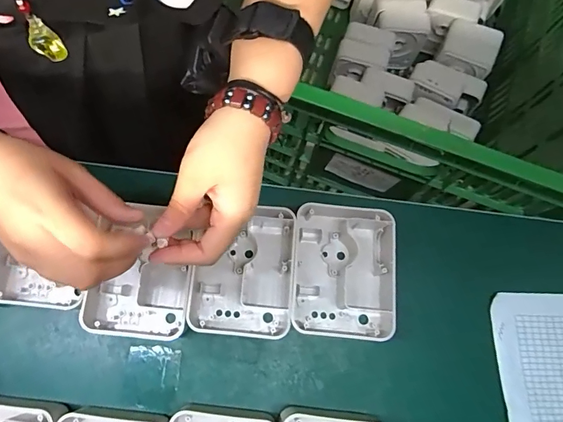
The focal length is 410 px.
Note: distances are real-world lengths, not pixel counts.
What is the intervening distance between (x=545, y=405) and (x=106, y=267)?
43.3 centimetres

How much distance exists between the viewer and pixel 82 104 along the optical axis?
1.137 ft

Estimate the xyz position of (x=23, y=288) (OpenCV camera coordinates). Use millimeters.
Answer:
(-264, 80, 399)

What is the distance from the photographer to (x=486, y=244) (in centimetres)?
48.0

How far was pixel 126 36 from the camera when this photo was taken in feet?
1.09

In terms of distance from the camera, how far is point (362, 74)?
0.77 meters

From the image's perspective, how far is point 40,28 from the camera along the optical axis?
0.737 ft

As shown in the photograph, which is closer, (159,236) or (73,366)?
(159,236)

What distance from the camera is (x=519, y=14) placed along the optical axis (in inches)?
32.91

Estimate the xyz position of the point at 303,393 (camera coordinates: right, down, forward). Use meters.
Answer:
(0.021, 0.180, 0.408)

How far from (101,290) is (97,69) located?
0.21 meters

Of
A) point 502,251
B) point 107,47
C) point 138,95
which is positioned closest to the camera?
point 107,47

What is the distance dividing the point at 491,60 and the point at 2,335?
857 mm

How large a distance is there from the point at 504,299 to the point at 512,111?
1.333 ft

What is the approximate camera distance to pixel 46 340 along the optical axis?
1.306 feet

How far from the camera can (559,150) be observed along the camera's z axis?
1.896ft

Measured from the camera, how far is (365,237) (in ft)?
1.48

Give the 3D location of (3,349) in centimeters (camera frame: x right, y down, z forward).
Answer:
(-28.1, 14.1, 39.4)

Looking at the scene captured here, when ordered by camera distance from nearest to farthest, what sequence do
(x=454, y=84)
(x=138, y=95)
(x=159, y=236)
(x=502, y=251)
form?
(x=159, y=236) < (x=138, y=95) < (x=502, y=251) < (x=454, y=84)

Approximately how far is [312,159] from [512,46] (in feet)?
1.71

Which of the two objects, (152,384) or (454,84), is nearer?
(152,384)

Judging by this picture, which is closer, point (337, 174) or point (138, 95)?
point (138, 95)

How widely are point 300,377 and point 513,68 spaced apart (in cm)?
67.3
